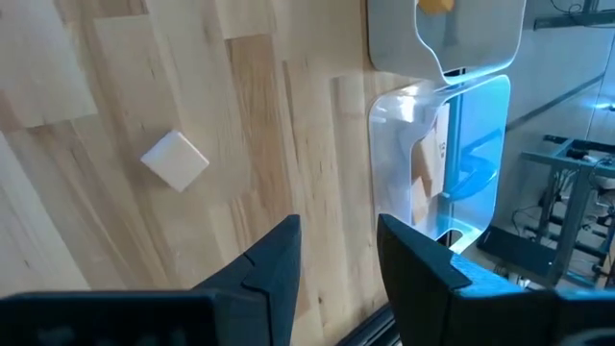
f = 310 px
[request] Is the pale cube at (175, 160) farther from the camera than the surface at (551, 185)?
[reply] Nope.
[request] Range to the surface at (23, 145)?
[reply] About 6.6 in.
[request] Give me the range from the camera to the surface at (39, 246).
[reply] About 7.3 in.
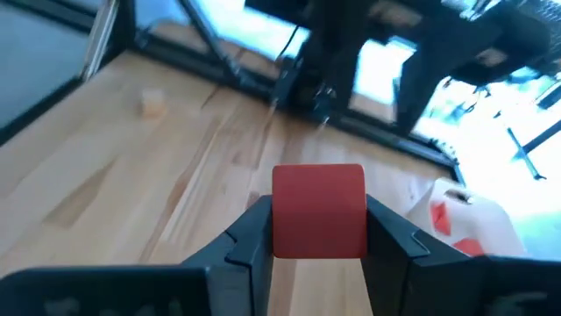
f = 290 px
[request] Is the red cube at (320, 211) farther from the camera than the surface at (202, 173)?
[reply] Nope.
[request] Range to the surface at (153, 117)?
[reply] About 18.4 in.
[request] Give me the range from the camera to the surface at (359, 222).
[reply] About 3.5 in.
